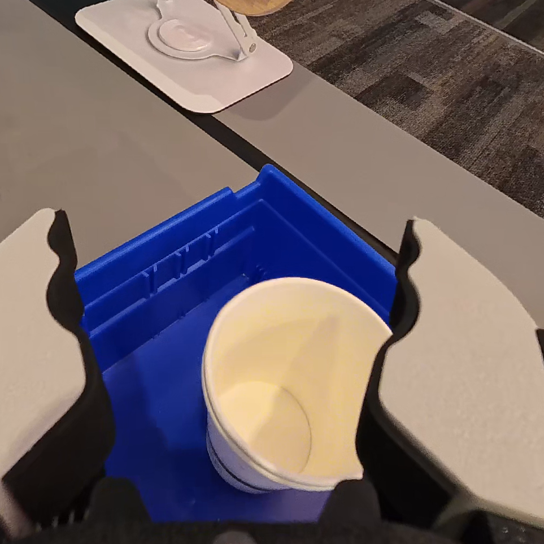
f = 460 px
Which is farther from the spot the photo was taken from, the white stand at (183, 63) or the point at (247, 226)? Answer: The white stand at (183, 63).
Tell me the depth offset from the point at (434, 481) to the point at (261, 497). Answer: About 21 cm.
How far is the point at (249, 414) from me, looking through this camera? Answer: About 24 cm.
Less than 81 cm between the lens and the point at (190, 85)? Answer: Yes.
